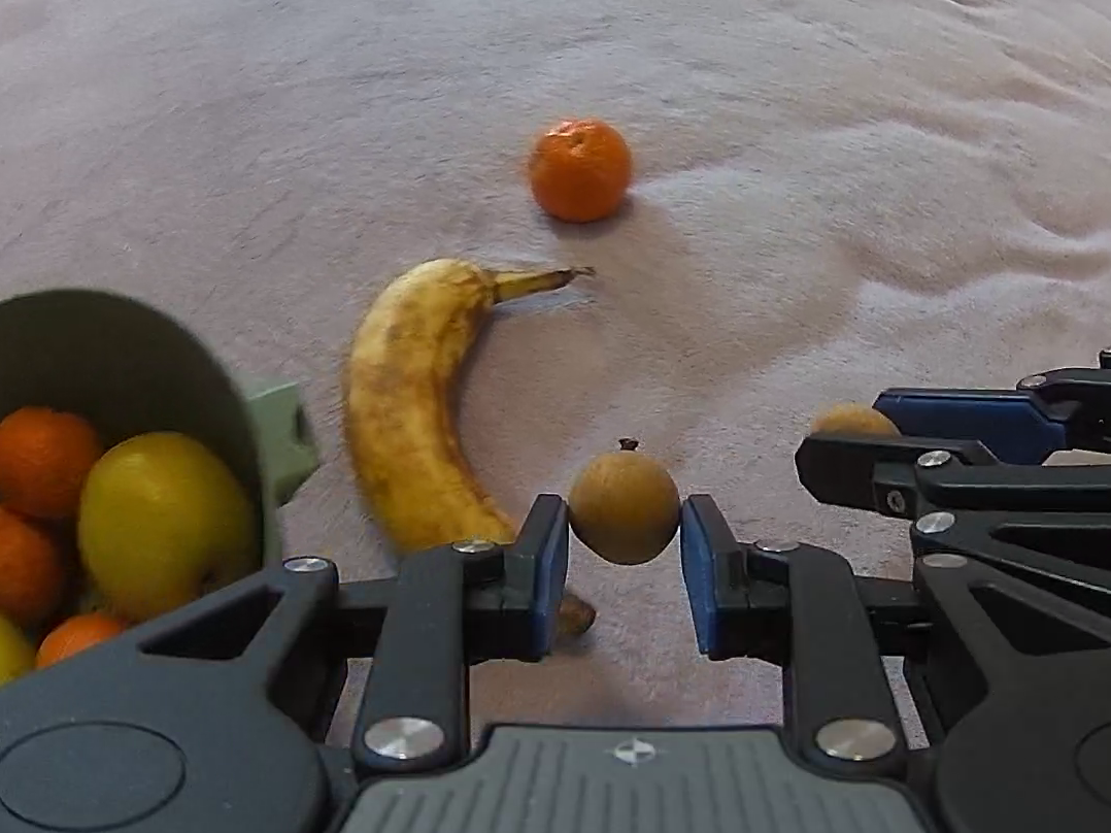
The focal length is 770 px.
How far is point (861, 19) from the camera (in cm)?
49.2
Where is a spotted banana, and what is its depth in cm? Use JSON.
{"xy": [408, 406], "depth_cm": 24.4}
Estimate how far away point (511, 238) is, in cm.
33.6
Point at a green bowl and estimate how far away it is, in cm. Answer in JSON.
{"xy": [112, 320], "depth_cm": 20.7}
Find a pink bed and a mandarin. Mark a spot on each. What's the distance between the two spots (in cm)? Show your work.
Pink bed: pixel (835, 4), depth: about 50.2 cm
Mandarin: pixel (580, 169), depth: about 32.8 cm
Offset across the image: about 23.4 cm
Depth offset = 50.2 - 32.8 = 17.4 cm
Distance = sqrt(offset across the image^2 + depth offset^2) = sqrt(23.4^2 + 17.4^2) = 29.2 cm
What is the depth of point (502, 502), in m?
0.26
